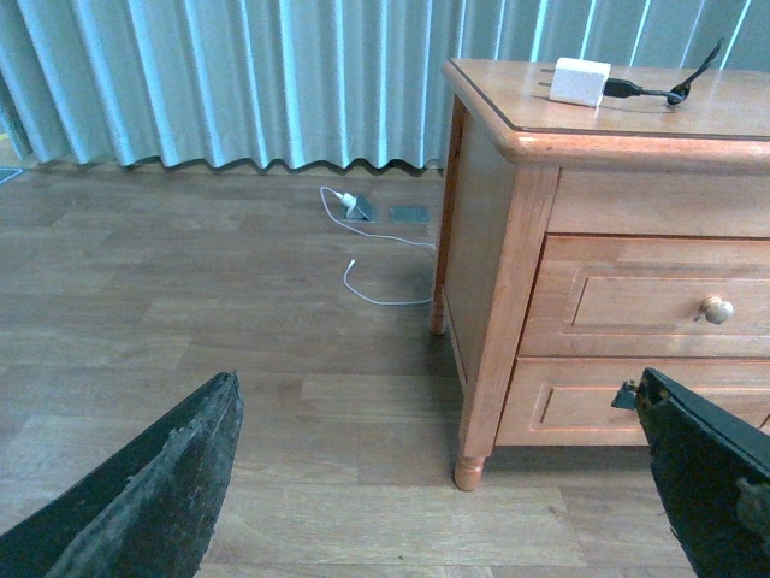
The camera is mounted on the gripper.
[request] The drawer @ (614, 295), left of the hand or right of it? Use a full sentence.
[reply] To grasp the drawer @ (614, 295), the jaws have to slide right.
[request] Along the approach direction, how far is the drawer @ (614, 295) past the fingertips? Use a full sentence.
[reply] The along-axis distance from the fingertips to the drawer @ (614, 295) works out to 338 millimeters.
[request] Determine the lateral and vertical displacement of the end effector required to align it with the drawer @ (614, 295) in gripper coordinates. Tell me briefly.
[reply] The gripper should go 223 millimeters right and 171 millimeters down.
